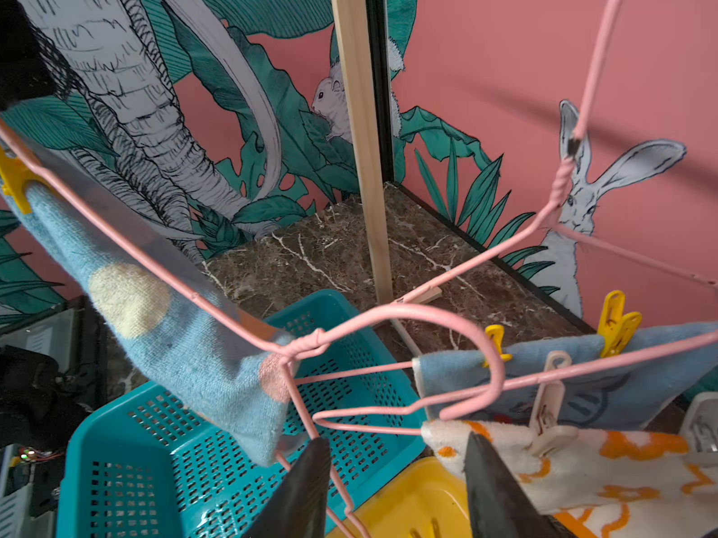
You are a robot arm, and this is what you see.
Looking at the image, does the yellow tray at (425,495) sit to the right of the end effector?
yes
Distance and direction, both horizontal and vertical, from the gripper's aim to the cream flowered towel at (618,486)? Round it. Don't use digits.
fifteen centimetres to the right, then twelve centimetres down
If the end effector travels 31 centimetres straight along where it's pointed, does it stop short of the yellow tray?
no
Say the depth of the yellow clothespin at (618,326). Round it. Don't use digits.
twenty-six centimetres
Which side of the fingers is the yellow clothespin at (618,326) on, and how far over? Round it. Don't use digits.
nineteen centimetres to the right
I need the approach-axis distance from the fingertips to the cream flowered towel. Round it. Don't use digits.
six centimetres
